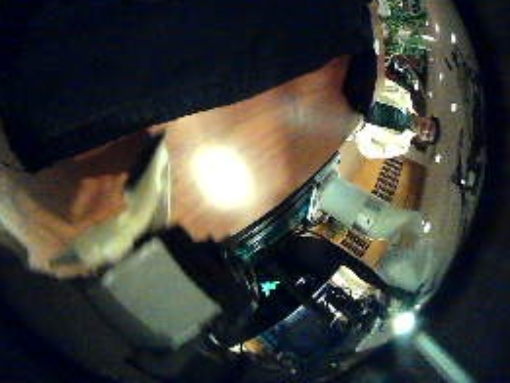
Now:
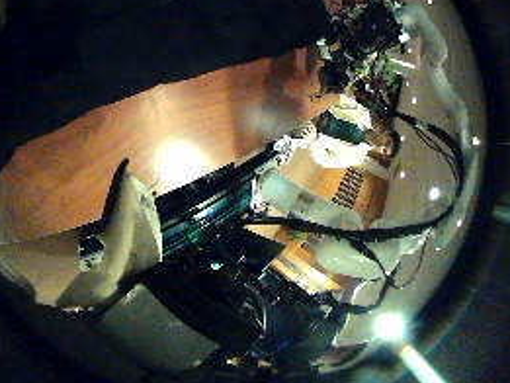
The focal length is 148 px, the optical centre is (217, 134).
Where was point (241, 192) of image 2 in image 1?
[299, 205]
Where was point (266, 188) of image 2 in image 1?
[327, 197]
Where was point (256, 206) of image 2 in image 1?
[313, 216]
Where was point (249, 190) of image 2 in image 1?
[306, 203]
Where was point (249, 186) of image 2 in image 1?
[306, 199]
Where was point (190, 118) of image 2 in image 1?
[261, 130]
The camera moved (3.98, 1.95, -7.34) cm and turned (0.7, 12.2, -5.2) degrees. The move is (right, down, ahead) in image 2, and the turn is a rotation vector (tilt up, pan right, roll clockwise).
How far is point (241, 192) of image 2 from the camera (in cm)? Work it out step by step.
In image 1: (299, 205)
Lens distortion: too large to triangulate
Depth ≈ 39.2 cm
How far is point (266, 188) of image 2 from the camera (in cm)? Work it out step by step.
In image 1: (327, 197)
Lens distortion: too large to triangulate
Depth ≈ 40.4 cm
